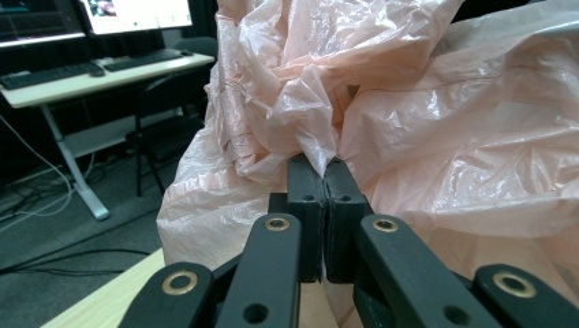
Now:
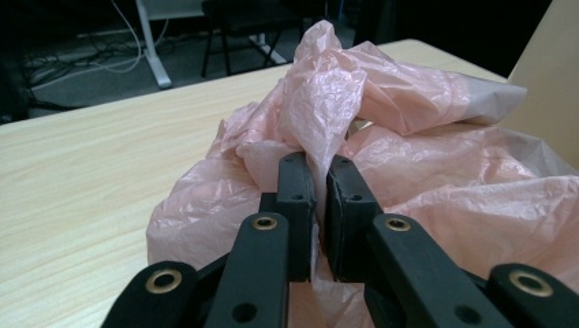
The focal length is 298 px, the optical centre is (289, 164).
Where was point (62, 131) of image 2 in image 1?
out of view
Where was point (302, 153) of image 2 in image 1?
moved
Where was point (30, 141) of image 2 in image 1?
out of view
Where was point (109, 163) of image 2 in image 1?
out of view
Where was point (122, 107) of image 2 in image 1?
[85, 306]
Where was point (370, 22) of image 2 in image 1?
hidden
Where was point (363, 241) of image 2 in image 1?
on the gripper
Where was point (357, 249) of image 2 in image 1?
on the gripper
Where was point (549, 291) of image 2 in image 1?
on the gripper
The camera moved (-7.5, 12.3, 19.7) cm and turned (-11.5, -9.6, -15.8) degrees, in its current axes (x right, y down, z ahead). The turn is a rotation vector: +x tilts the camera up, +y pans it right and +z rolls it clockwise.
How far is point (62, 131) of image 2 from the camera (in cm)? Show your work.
Same point in image 1: out of view, so can't triangulate
Estimated depth: about 35.8 cm
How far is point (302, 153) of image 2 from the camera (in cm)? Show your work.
Same point in image 1: it moved, so can't triangulate
Estimated depth: about 11.6 cm
